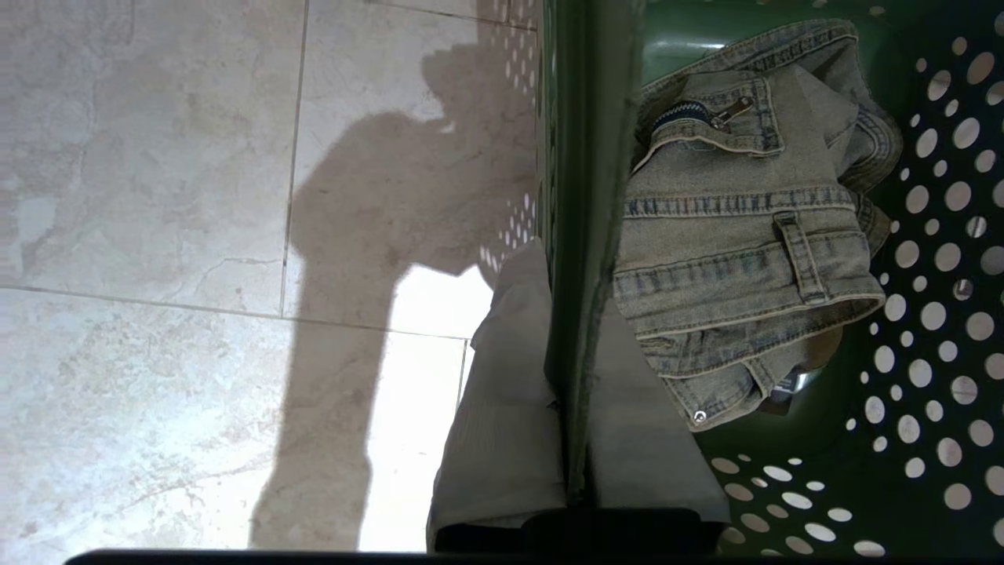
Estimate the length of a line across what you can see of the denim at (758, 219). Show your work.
Real size: about 22.7 cm
Endpoints: (692, 65), (820, 365)
Apparent size = sqrt((820 - 692)^2 + (365 - 65)^2) = 326 px
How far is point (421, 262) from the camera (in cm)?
57.4
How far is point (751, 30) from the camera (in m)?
0.369
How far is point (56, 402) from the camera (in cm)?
57.2
